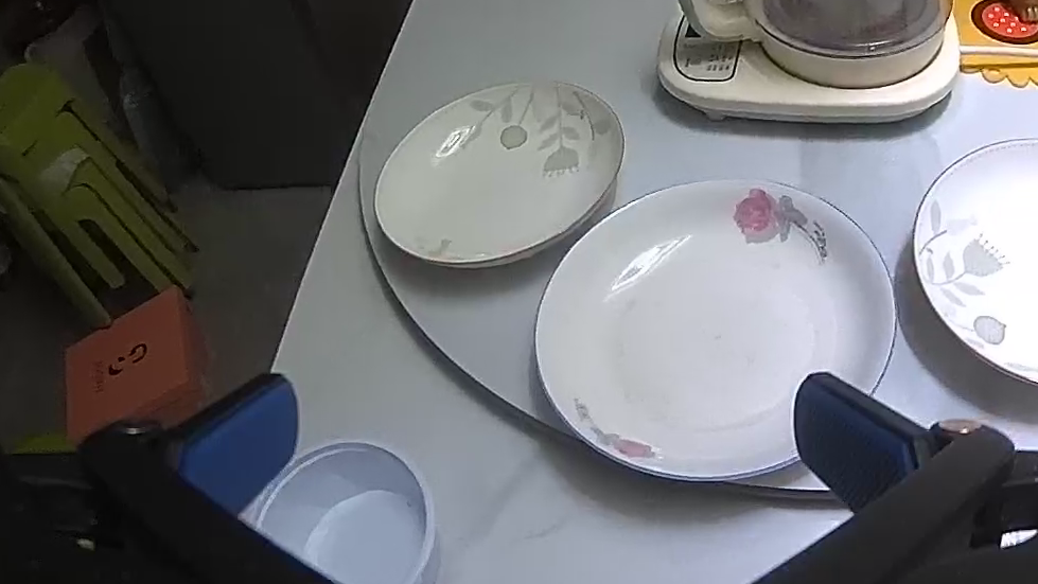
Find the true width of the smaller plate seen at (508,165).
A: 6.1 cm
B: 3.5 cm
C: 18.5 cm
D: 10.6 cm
C
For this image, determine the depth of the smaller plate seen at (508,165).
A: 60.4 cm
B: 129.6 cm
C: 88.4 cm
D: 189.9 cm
A
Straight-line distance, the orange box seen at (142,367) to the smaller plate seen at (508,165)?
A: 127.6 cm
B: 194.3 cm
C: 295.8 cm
A
